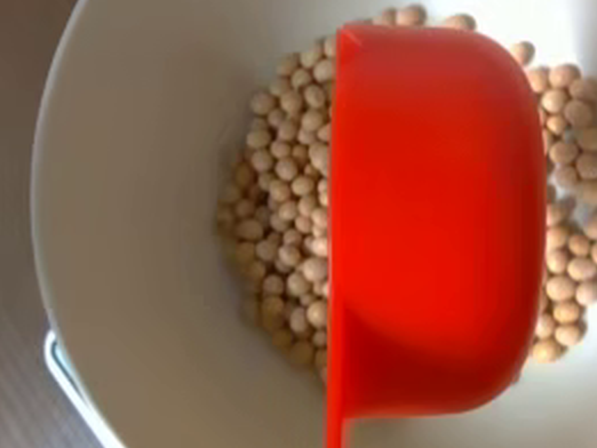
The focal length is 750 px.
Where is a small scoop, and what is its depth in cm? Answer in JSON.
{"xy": [435, 120], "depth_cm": 9.5}
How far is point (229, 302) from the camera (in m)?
0.222
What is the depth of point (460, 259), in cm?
9.1
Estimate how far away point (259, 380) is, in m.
0.214
